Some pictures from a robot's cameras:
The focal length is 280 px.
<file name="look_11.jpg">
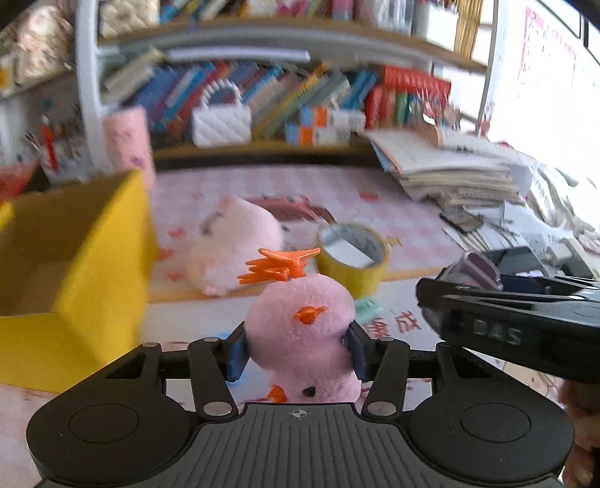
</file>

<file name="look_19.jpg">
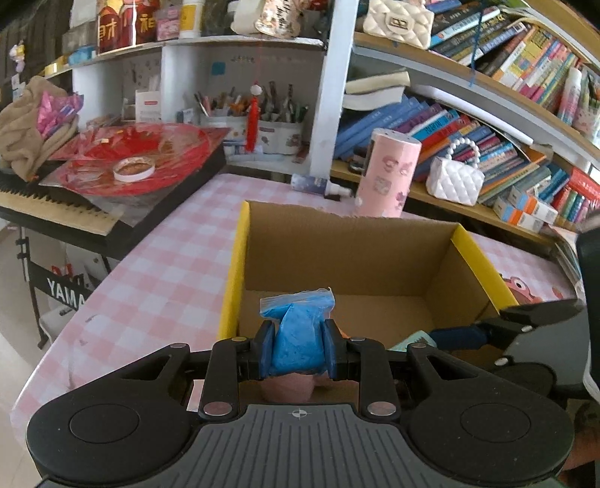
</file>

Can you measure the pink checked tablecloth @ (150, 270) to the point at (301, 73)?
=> 65.8 cm.
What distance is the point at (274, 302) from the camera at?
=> 15.3 cm.
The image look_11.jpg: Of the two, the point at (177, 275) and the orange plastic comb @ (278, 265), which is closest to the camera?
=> The orange plastic comb @ (278, 265).
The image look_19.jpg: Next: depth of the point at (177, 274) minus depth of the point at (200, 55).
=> -27.7 cm.
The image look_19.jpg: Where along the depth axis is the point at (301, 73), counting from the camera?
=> 65.7 cm.
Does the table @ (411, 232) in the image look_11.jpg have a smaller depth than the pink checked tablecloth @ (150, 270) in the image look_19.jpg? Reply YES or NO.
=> NO.
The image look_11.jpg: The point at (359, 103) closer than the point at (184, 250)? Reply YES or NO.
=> NO.
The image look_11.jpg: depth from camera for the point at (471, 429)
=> 4.6 cm.
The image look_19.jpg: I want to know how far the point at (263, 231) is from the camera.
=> 27.1 cm.
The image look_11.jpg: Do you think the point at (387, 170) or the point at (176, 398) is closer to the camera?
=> The point at (176, 398).
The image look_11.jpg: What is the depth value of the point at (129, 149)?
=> 39.9 cm.
